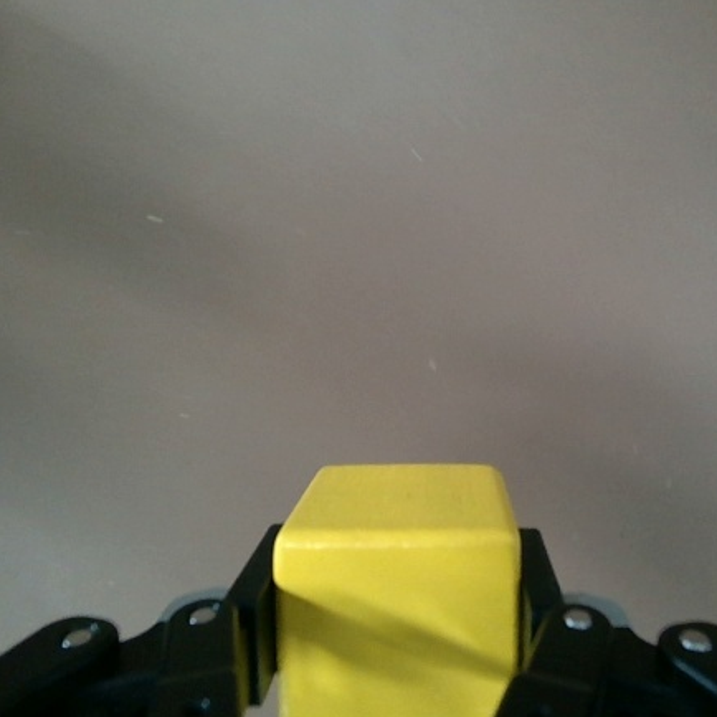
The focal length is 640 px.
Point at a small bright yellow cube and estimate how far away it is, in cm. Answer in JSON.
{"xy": [398, 557], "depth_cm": 12.9}
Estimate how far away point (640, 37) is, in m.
0.40
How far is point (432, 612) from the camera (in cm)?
13.0
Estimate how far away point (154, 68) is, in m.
0.43
